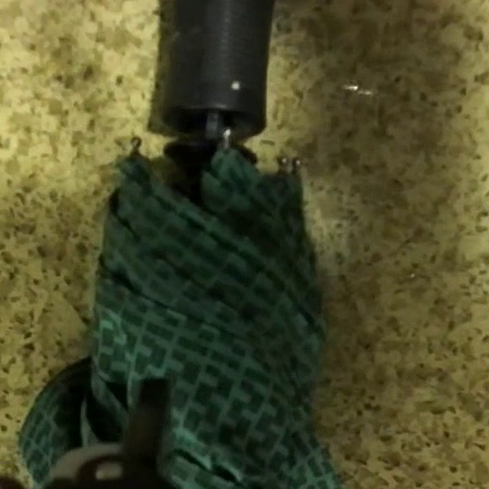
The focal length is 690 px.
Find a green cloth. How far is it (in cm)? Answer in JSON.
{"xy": [210, 320], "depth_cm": 18.3}
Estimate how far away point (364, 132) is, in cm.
24.1
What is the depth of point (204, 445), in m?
0.181
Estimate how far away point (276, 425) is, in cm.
19.2
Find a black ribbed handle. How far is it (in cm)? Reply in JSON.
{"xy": [217, 39], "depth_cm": 19.9}
